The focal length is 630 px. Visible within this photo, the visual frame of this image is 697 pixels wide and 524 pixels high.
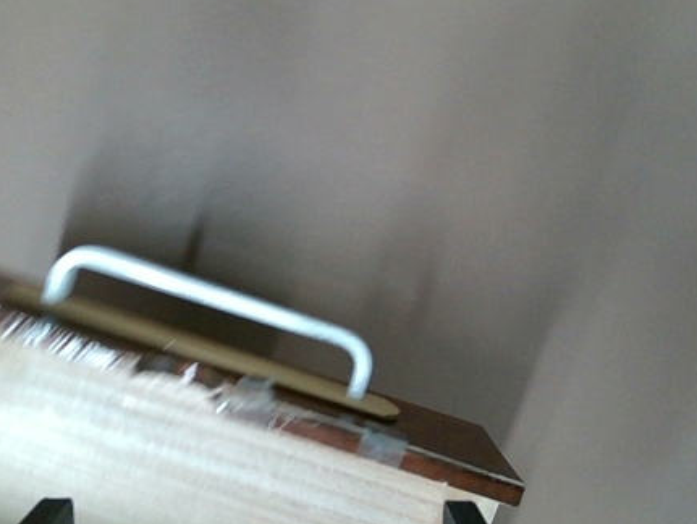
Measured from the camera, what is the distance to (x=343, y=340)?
0.319m

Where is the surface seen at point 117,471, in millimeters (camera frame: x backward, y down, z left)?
(-336, 116, 128)

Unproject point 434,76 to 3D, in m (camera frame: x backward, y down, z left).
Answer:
(-0.438, -0.127, -0.058)

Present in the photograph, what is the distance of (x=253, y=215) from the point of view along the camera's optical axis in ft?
1.470

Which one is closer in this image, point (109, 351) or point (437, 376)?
point (109, 351)

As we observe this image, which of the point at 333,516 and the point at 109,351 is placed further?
the point at 333,516

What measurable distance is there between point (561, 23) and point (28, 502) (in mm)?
449

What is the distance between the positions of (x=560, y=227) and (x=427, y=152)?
108 millimetres

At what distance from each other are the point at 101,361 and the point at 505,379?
11.81 inches

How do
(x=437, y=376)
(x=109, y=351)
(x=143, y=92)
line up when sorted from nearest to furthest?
(x=109, y=351), (x=143, y=92), (x=437, y=376)

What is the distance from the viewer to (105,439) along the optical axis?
1.095ft

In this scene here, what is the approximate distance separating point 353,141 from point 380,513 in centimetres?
24.5

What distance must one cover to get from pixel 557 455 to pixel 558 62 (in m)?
0.283

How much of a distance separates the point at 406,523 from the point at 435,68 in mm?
293

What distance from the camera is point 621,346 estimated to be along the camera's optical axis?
18.38 inches

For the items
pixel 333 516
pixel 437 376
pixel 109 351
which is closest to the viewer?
pixel 109 351

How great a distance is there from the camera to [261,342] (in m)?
0.460

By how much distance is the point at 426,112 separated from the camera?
0.442m

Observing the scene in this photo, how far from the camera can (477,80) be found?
1.442ft

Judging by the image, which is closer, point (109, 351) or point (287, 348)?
point (109, 351)

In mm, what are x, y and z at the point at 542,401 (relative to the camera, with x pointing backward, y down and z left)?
(-471, 103, -142)

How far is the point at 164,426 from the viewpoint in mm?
334

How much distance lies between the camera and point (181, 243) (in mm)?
449
